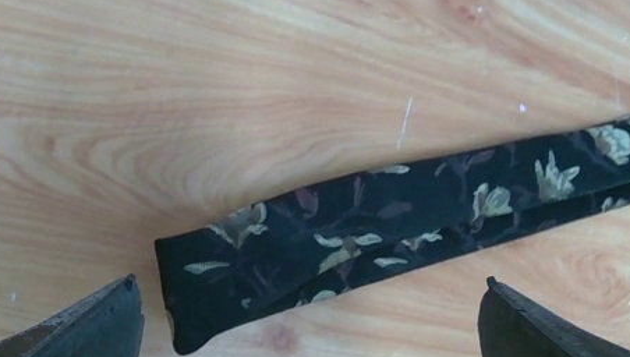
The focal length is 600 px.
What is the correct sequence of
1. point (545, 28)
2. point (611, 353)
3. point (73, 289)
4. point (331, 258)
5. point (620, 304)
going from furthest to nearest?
point (620, 304) → point (545, 28) → point (331, 258) → point (73, 289) → point (611, 353)

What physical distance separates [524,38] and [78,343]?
0.258 m

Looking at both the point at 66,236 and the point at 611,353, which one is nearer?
the point at 611,353

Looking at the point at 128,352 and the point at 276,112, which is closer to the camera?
the point at 128,352

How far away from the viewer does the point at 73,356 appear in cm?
10.3

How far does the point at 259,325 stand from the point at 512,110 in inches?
6.27

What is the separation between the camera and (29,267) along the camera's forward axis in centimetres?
19.0

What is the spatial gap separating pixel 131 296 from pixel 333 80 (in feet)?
0.444

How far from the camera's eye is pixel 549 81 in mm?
305

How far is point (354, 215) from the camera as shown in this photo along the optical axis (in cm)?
23.3

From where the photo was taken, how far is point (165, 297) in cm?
20.3

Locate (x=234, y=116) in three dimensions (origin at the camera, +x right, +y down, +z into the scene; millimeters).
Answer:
(-30, -23, 225)

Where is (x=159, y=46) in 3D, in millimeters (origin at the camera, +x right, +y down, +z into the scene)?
(-54, -45, 213)

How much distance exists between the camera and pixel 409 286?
259mm

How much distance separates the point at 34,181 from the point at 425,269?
6.32 inches

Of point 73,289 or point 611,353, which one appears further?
point 73,289

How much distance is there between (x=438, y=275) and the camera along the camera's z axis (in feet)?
0.875

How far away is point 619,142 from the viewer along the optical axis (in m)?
0.306

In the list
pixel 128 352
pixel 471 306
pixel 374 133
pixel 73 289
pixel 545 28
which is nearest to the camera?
pixel 128 352

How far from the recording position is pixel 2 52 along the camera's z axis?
189 mm

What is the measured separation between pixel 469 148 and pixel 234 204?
11.7cm

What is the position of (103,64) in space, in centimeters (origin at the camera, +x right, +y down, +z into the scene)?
(-7.0, -3.8, 20.3)

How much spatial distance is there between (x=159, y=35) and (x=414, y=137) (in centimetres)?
11.4
